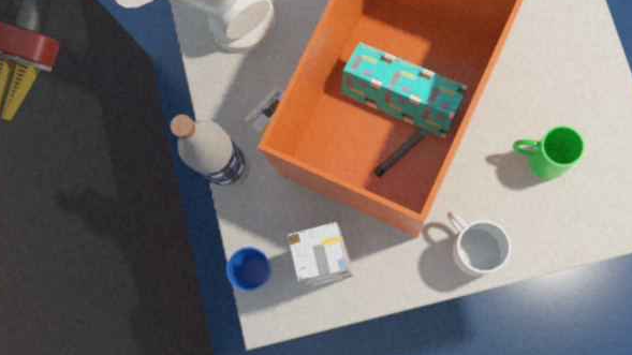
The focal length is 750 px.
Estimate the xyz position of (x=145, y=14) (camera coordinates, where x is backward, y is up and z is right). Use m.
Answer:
(-2.362, 0.515, -0.539)

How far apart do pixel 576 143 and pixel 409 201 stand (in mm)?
284

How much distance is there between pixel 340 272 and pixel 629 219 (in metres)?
0.498

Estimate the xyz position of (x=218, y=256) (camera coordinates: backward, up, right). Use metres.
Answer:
(-2.197, -0.233, -0.286)

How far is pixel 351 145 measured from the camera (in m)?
1.296

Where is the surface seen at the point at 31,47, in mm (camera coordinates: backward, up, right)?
(-1063, 185, -404)

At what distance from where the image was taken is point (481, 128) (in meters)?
1.282

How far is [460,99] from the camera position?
1.213 meters

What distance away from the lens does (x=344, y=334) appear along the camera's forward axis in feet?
6.958

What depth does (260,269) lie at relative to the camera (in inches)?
50.04

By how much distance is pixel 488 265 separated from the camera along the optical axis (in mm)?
1235

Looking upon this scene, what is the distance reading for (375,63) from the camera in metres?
1.239

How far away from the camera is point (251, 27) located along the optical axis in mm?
1280

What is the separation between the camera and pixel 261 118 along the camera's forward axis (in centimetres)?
132.3

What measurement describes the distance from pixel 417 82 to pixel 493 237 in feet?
0.939
